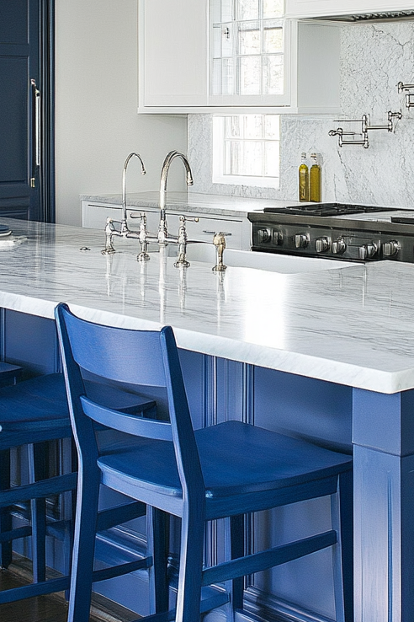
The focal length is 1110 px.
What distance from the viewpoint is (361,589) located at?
2182 millimetres

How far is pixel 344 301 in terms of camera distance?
2.75 metres

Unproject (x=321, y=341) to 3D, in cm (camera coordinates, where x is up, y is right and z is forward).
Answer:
(-6, 23, 225)

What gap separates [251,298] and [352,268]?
67 centimetres

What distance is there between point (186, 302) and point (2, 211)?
12.5 ft

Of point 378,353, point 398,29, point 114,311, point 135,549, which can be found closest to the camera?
point 378,353

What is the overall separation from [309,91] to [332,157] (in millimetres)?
484

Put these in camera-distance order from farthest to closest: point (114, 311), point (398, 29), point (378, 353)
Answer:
1. point (398, 29)
2. point (114, 311)
3. point (378, 353)

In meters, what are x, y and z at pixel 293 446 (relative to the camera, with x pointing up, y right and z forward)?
(-0.30, 0.19, 2.47)

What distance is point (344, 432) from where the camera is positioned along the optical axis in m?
2.52

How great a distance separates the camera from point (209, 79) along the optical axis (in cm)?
629

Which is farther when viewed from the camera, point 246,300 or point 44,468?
point 44,468

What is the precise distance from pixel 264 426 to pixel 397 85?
3442mm

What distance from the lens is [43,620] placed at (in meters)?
3.21

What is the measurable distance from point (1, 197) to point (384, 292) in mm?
3838

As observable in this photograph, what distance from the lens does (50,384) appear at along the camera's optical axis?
3.14 m

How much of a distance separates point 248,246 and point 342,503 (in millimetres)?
3382

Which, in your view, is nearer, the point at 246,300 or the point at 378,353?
the point at 378,353

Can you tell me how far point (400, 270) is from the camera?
3.32 meters

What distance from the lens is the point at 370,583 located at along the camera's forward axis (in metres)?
2.16

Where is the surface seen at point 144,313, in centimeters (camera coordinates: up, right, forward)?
(-1, -14, 256)

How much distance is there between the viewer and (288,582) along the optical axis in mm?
2748

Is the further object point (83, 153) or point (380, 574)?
point (83, 153)
